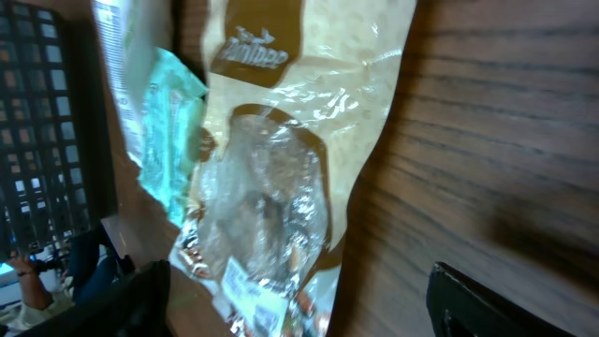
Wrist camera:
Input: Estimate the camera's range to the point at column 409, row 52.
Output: 0.11 meters
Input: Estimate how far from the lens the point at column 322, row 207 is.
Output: 0.12 meters
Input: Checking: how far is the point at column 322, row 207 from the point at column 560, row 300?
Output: 0.08 meters
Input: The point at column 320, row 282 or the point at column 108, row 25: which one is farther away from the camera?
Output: the point at column 108, row 25
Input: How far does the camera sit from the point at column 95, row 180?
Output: 0.49 meters
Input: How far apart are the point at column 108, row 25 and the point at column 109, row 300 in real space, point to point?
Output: 0.21 meters
